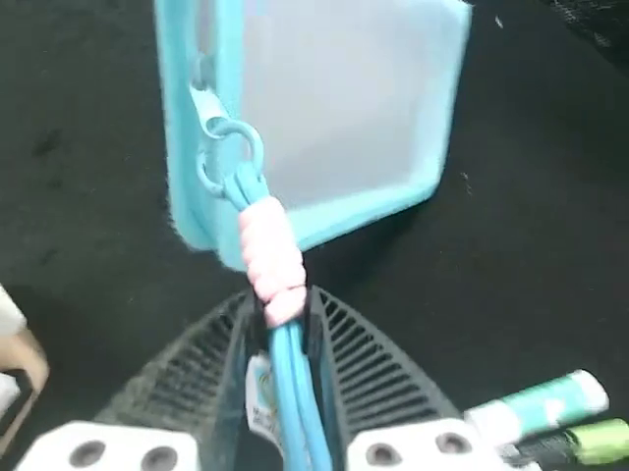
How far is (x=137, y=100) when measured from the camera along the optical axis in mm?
300

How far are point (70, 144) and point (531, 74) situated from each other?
33.6 cm

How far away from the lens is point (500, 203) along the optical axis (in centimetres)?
30.3

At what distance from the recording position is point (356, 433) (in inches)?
3.14

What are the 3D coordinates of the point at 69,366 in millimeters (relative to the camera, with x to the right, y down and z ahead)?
(-127, 73, 237)

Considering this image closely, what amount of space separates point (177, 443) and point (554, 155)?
1.082ft

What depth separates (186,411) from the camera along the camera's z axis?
8.3 cm

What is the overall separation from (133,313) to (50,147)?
12.1 centimetres

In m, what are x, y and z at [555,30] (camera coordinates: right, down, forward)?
(0.203, -0.163, 0.368)

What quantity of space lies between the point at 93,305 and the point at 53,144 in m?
0.109

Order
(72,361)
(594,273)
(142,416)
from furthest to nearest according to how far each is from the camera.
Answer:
(594,273) > (72,361) > (142,416)

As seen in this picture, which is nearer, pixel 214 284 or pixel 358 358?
pixel 358 358

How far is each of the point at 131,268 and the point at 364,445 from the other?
217mm

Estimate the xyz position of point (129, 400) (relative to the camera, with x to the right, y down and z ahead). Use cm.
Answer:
(-3.3, 3.2, 8.3)

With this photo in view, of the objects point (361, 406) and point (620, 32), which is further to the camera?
point (620, 32)

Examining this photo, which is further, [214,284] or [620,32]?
[620,32]

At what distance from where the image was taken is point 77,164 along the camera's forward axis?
0.916 ft

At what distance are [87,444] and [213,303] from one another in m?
0.187

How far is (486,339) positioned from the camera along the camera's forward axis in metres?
0.271

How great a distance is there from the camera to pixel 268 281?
0.404 feet

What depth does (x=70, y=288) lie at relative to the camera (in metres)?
0.252

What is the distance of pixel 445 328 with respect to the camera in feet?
0.885

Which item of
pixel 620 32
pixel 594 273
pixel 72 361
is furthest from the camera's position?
pixel 620 32
